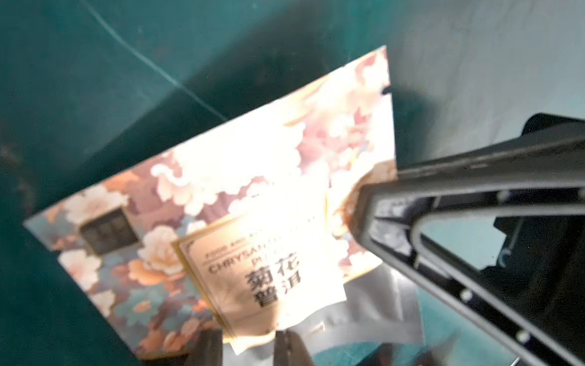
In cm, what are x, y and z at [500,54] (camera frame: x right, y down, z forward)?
(8.4, -5.0, 14.7)

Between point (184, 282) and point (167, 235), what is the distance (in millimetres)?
13

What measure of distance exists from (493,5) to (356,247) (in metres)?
0.100

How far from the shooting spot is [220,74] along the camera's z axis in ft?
0.233

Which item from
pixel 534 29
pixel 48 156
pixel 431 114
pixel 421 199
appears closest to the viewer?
pixel 48 156

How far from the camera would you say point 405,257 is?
0.336 ft

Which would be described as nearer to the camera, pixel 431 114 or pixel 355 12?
pixel 355 12

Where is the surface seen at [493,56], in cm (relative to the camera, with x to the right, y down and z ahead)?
(8.0, -4.8, 14.3)

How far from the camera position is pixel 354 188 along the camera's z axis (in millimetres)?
97

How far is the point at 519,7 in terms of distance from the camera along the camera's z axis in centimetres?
14.4

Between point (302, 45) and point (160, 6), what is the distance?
0.036 metres

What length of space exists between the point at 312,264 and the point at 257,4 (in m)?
0.068

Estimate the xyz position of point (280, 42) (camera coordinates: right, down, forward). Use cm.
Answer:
(-0.3, -3.1, 7.8)

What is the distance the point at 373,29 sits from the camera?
9.6cm

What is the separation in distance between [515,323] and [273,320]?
6.5cm

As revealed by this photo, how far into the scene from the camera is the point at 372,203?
95 mm

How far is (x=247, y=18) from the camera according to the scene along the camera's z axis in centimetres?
7.1

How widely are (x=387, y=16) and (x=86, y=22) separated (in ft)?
0.262

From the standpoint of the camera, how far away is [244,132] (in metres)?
0.074

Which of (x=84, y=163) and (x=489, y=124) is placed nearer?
(x=84, y=163)

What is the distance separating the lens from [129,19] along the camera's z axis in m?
0.056

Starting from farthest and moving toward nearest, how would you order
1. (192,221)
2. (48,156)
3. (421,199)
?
(421,199), (192,221), (48,156)

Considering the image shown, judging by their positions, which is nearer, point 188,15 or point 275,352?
point 188,15
